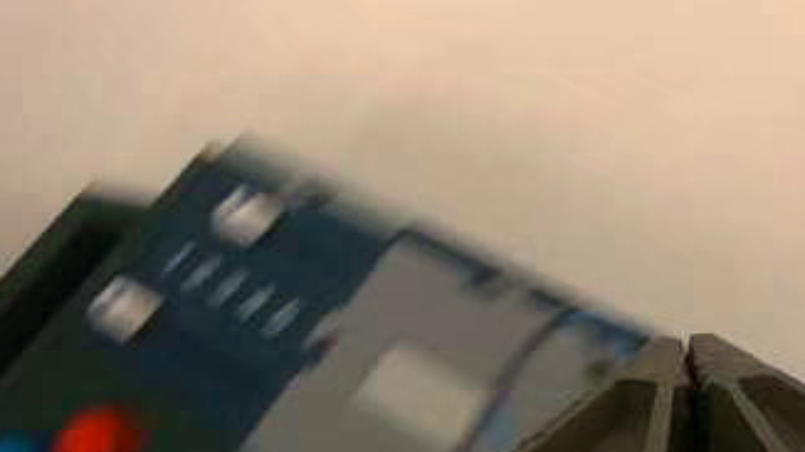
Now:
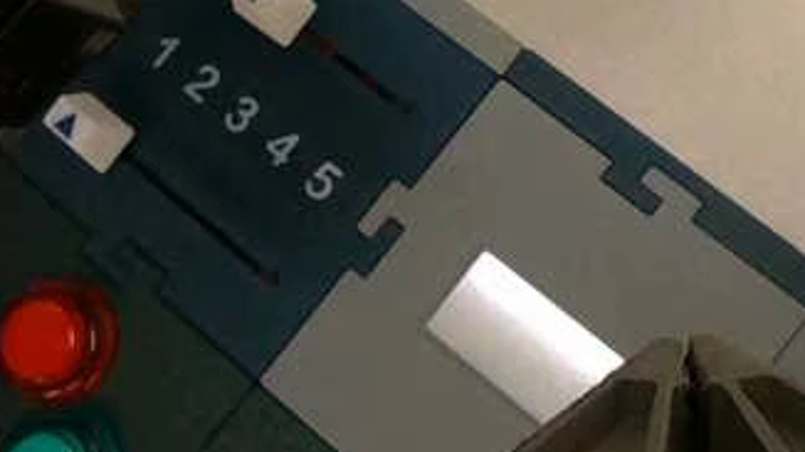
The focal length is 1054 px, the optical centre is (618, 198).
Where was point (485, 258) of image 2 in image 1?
[393, 348]
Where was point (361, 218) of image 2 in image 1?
[308, 337]
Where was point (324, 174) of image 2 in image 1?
[284, 314]
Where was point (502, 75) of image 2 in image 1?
[399, 238]
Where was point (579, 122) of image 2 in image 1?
[450, 256]
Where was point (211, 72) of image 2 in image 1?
[208, 265]
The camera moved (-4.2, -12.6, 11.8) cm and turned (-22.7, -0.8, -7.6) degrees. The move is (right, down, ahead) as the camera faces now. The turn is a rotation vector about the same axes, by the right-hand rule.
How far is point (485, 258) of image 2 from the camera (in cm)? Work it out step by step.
Match in image 1: (393, 348)
Lens distortion: small
With the camera's turn undone = (393, 348) rotated by (22.7, 0.8, 7.6) degrees = (412, -107)
Parallax in y = -107 - 258 = -365 px
Pixels from centre = -107 - 198 = -305 px
Depth = (focal length * move down - pixels from centre * move ahead) / parallax = (1054 * (-12.6) - (-305) * 11.8) / (-365) = (-13280.4 - (-3599)) / (-365) = -9681.4 / (-365) = 26.5 cm
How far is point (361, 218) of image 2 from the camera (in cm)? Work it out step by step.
Match in image 1: (308, 337)
Lens distortion: small
With the camera's turn undone = (308, 337) rotated by (22.7, 0.8, 7.6) degrees = (326, -130)
Parallax in y = -130 - 218 = -348 px
Pixels from centre = -130 - 198 = -328 px
Depth = (focal length * move down - pixels from centre * move ahead) / parallax = (1054 * (-12.6) - (-328) * 11.8) / (-348) = (-13280.4 - (-3870.4)) / (-348) = -9410 / (-348) = 27.0 cm
